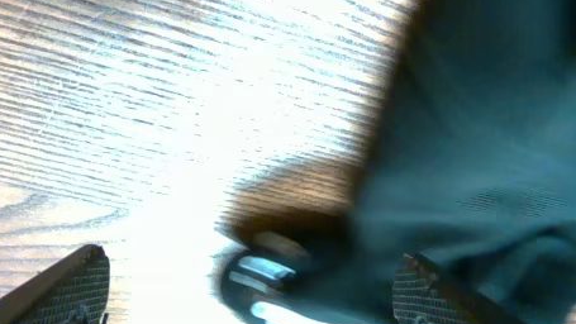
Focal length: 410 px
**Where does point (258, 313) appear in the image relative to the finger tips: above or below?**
below

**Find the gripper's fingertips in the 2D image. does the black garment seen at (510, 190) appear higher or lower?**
higher

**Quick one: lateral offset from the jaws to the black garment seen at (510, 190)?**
right 97 mm

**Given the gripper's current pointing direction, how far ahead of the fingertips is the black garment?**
roughly 55 mm

